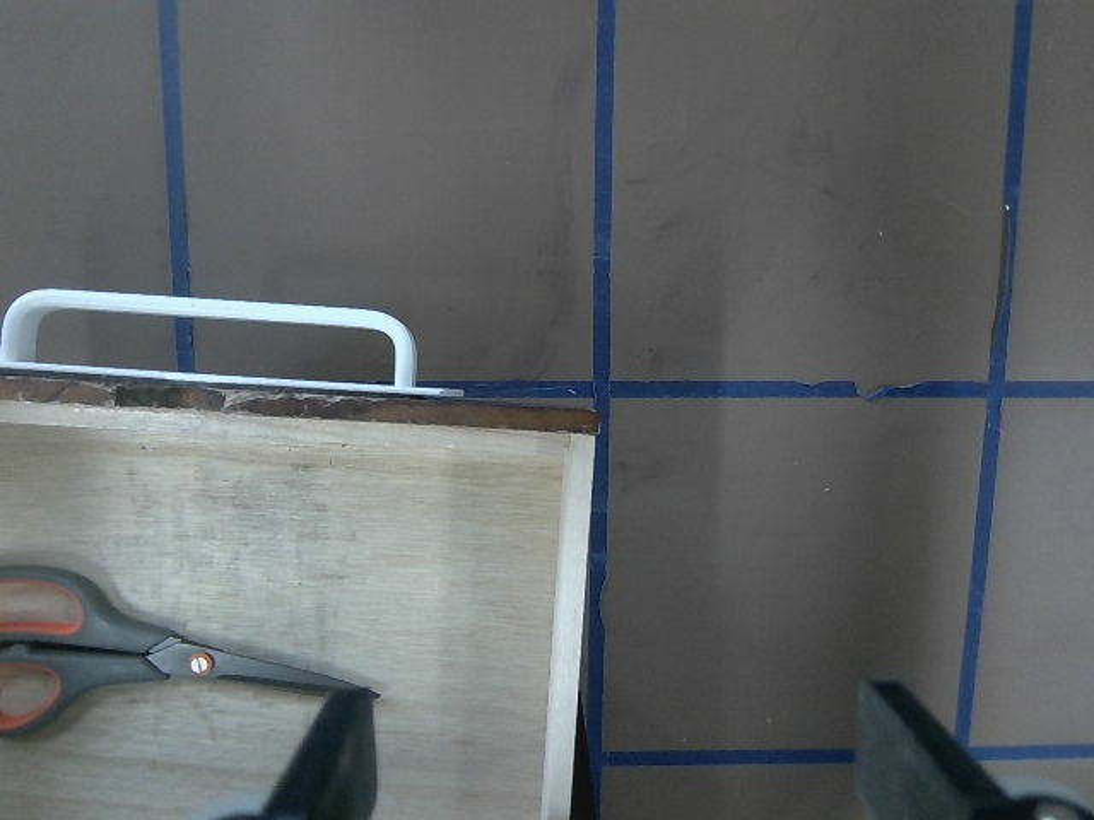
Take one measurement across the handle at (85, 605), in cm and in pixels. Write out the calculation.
Actual size ≈ 2.9 cm
Edge pixels: (82, 647), (87, 579)
Apparent size = √((87 − 82)² + (647 − 579)²) = 68 px
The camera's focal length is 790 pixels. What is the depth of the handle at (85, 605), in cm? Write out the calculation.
Distance from the camera = focal length × actual size ÷ apparent size = 790 × 2.9 ÷ 68 = 33.7 cm
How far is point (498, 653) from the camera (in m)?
0.37
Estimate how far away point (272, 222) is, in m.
0.46
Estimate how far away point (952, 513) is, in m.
0.49
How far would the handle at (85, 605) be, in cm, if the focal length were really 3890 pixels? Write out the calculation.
Distance from the camera = focal length × actual size ÷ apparent size = 3890 × 2.9 ÷ 68 = 165.9 cm
